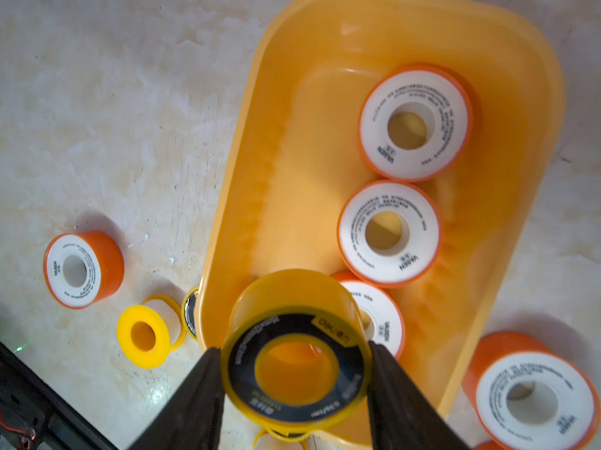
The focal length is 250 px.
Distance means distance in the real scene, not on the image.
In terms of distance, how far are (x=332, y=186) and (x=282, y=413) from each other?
15.3 centimetres

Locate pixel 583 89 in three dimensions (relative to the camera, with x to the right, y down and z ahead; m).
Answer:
(0.195, -0.087, 0.176)

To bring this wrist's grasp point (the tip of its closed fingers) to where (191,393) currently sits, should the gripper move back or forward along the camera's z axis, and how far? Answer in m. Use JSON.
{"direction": "back", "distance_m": 0.025}

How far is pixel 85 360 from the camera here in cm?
28.2

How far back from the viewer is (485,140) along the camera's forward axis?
0.17 metres

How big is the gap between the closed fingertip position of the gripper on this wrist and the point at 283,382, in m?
0.01

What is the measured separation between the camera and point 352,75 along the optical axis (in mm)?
198

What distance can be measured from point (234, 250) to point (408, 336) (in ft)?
0.48

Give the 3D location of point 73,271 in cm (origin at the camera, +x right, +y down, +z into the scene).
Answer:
(-22.7, 4.3, 24.6)

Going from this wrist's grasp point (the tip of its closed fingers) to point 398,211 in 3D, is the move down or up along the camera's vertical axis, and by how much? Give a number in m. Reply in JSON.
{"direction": "up", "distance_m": 0.057}

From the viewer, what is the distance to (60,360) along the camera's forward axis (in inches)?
11.40

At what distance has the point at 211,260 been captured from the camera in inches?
6.66

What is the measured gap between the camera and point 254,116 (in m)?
0.17

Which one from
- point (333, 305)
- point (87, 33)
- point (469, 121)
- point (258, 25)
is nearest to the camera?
point (333, 305)

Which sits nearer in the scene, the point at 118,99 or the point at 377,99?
the point at 377,99

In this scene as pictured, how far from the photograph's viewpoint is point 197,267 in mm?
245

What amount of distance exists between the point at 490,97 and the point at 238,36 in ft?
0.65

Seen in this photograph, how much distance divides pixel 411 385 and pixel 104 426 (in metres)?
0.37

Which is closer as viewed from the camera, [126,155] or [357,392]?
[357,392]

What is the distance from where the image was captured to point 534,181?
5.12 inches

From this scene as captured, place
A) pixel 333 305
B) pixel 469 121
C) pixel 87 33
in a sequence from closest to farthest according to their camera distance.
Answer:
pixel 333 305 < pixel 469 121 < pixel 87 33

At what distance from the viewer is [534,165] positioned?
0.13m

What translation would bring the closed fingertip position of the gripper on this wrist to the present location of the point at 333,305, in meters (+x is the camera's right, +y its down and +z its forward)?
(0.013, -0.023, -0.011)

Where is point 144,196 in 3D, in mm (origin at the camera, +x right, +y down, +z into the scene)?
(-157, -27, 248)

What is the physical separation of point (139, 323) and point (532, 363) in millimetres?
314

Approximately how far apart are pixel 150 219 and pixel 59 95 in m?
0.16

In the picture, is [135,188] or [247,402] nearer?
[247,402]
